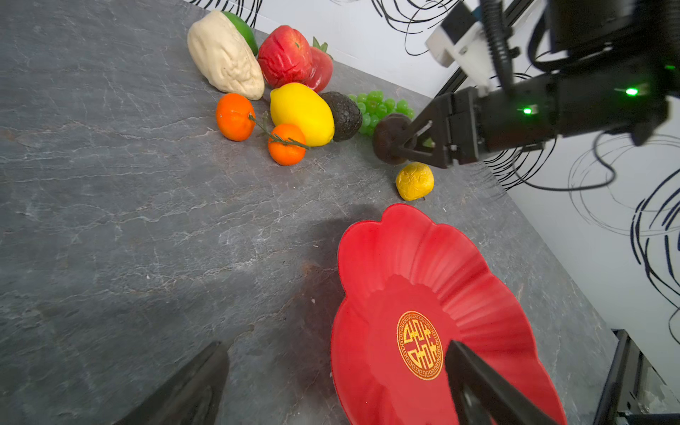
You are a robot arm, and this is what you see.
The Euclidean distance from the surface at [415, 22] to the fruit bowl seen at [423, 250] measures 0.575 m.
In this image, the depth of the fruit bowl seen at [423, 250] is roughly 0.284 m.
The distance from the camera to the surface at [462, 156] comes out to 0.236 m.
The straight-line distance between the surface at [462, 330] and the surface at [537, 127] is 0.213 m.
